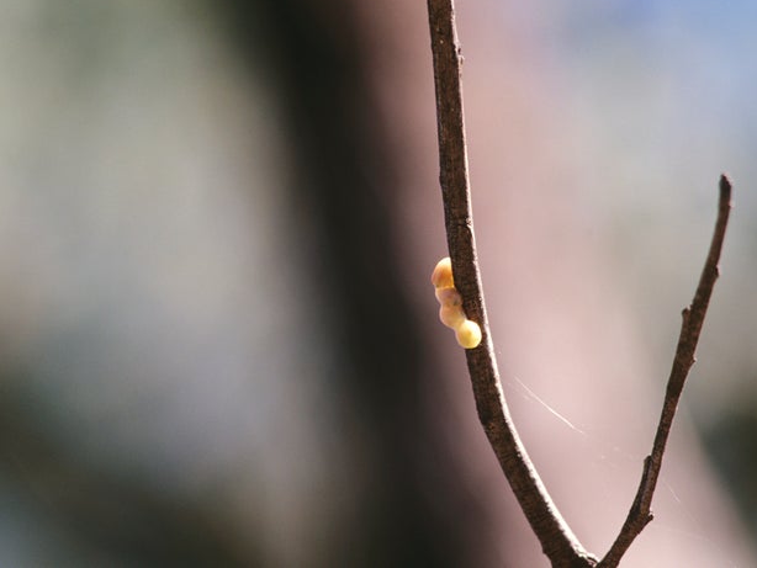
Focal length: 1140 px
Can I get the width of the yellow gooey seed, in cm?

0.4

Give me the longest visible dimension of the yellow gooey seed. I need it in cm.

1.3

